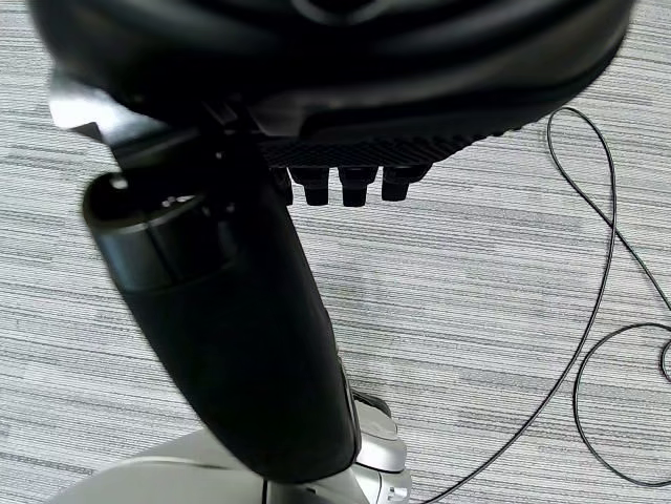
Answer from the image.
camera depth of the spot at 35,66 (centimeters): 83.5
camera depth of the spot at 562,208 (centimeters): 64.7
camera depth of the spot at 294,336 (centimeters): 6.8
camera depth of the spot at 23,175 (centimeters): 74.3
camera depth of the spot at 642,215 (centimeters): 63.3
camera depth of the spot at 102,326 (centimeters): 64.6
